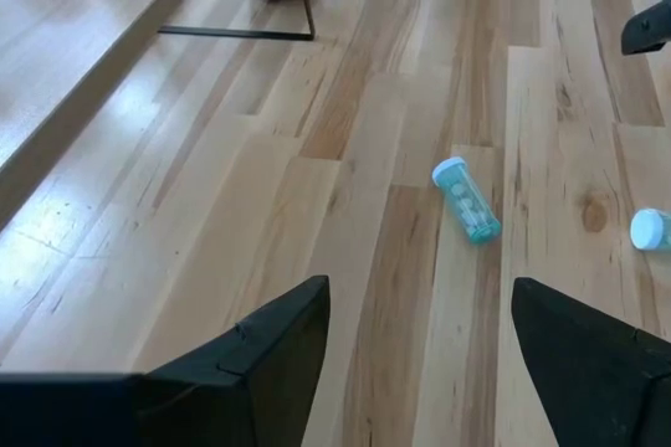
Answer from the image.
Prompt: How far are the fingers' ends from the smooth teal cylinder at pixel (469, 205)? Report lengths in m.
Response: The fingertips are 0.188 m from the smooth teal cylinder at pixel (469, 205).

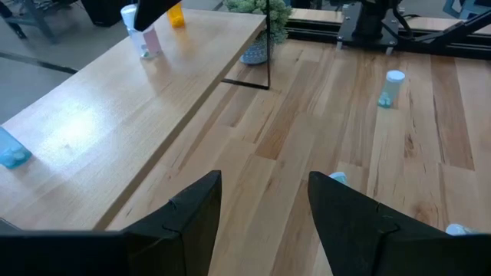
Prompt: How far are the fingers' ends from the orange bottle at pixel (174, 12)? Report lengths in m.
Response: The fingertips are 0.384 m from the orange bottle at pixel (174, 12).

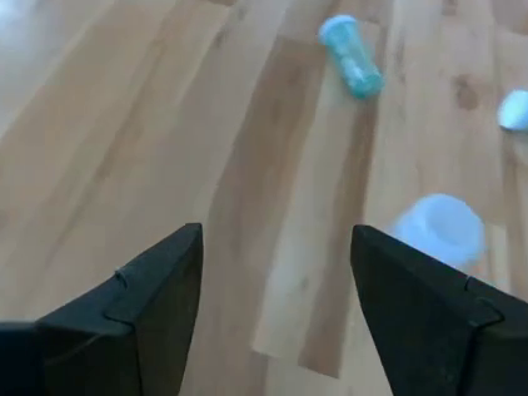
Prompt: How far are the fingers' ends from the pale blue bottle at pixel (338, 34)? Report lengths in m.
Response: The fingertips are 0.239 m from the pale blue bottle at pixel (338, 34).

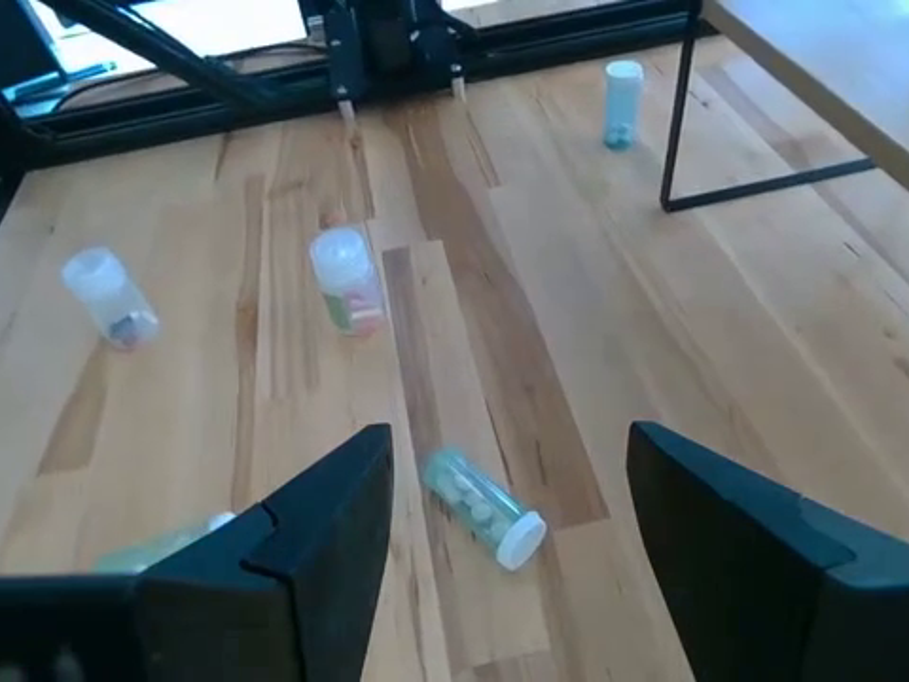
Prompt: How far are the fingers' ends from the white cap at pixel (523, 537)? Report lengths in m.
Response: The fingertips are 0.176 m from the white cap at pixel (523, 537).

